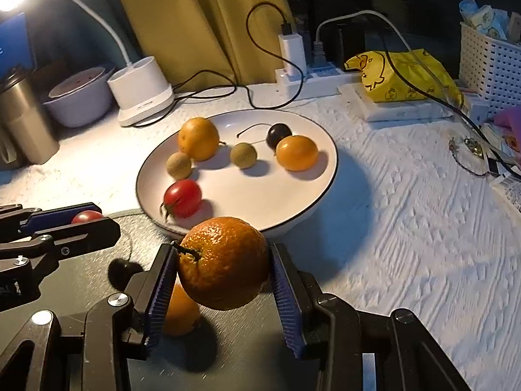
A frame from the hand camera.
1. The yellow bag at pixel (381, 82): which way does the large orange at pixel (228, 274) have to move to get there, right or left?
Right
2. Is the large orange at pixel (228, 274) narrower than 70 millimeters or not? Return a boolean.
True
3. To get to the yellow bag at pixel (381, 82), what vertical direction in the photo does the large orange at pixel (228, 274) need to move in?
Up
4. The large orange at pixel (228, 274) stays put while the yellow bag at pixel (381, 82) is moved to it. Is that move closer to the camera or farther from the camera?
Closer
